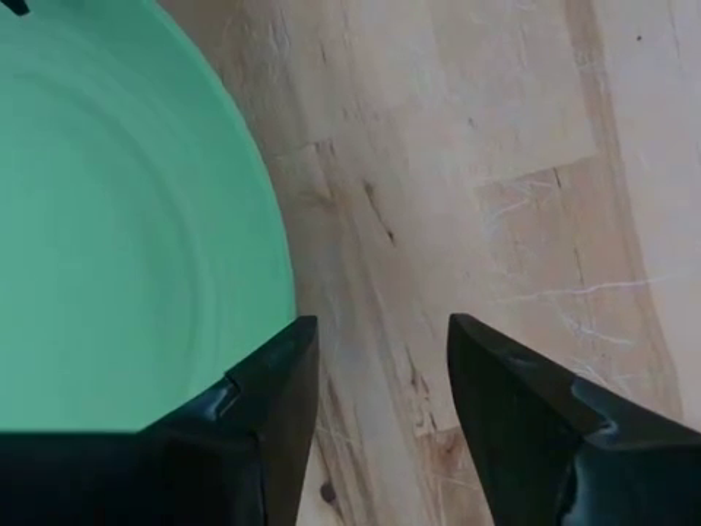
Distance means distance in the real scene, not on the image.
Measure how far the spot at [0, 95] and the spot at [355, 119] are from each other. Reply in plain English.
The spot at [0, 95] and the spot at [355, 119] are 12.7 cm apart.
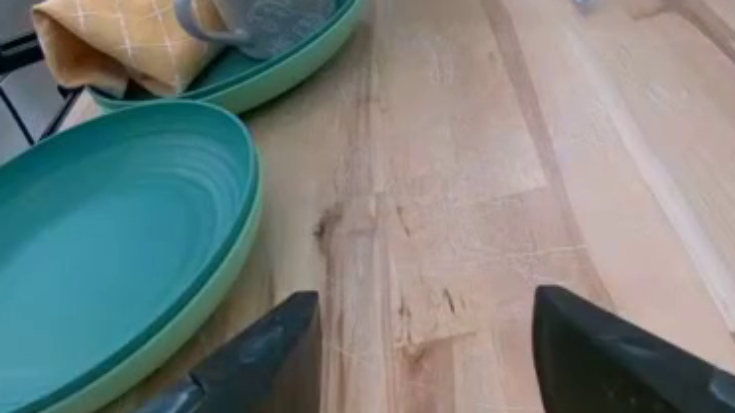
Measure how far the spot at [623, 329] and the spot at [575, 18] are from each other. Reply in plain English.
The spot at [623, 329] and the spot at [575, 18] are 41.0 cm apart.
